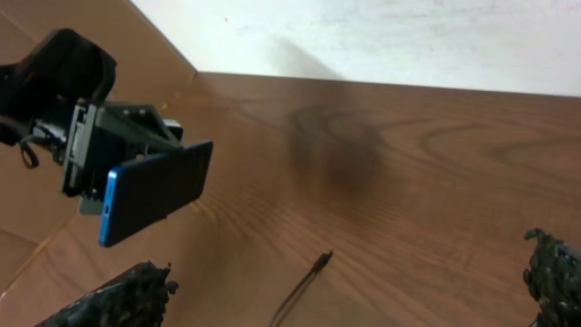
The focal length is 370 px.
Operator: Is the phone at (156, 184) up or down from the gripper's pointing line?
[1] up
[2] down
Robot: [2] down
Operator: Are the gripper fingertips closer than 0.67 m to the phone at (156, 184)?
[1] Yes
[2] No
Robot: [1] Yes
